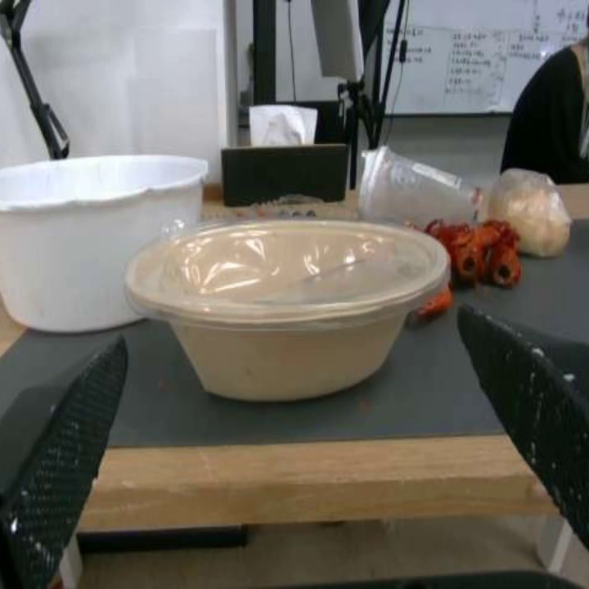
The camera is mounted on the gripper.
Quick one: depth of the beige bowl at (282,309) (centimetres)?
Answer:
19.3cm.
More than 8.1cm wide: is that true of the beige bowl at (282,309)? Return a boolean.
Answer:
True
